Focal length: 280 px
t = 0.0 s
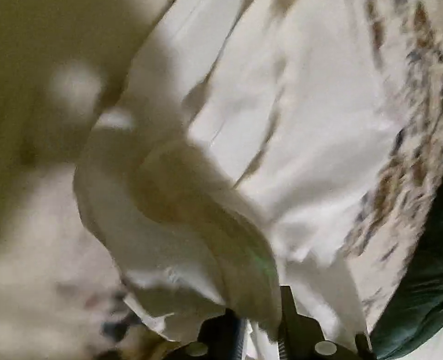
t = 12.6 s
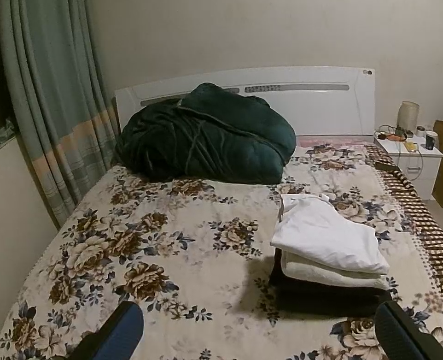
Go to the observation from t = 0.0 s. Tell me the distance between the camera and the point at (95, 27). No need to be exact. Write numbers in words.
Twelve centimetres
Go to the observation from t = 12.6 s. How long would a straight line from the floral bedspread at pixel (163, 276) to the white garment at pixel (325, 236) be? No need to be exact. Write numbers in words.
Fifty-six centimetres
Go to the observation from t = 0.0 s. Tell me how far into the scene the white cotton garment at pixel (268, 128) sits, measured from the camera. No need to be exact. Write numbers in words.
Twenty centimetres
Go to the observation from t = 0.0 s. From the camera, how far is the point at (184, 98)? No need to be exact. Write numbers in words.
Sixteen centimetres
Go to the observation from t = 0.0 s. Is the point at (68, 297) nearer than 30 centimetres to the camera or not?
Yes
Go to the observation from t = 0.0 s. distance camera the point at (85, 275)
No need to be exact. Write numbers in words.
Fifteen centimetres
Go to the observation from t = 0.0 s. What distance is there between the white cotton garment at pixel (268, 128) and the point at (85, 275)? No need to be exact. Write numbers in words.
Fifteen centimetres
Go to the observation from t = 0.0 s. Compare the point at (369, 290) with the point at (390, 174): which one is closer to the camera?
The point at (390, 174)
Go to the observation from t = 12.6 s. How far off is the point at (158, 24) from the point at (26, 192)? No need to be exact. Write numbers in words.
One hundred twenty-nine centimetres
